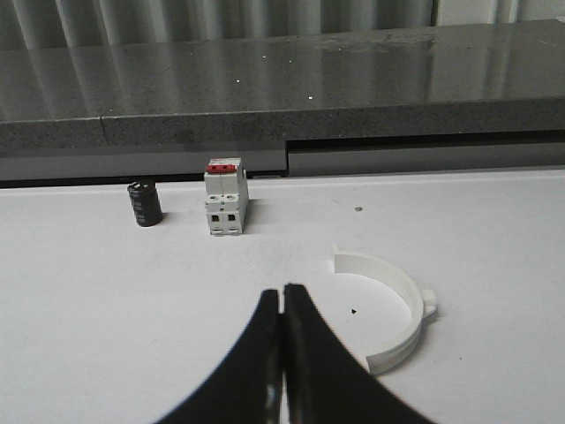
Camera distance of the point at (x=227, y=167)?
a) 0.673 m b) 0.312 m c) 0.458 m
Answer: c
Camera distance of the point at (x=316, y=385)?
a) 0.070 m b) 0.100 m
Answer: a
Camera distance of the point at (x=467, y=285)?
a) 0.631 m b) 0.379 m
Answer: b
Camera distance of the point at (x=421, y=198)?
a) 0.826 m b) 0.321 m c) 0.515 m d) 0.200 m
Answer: c
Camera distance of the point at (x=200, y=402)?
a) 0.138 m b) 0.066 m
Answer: b
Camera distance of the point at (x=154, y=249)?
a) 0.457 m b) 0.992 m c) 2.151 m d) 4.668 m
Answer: a
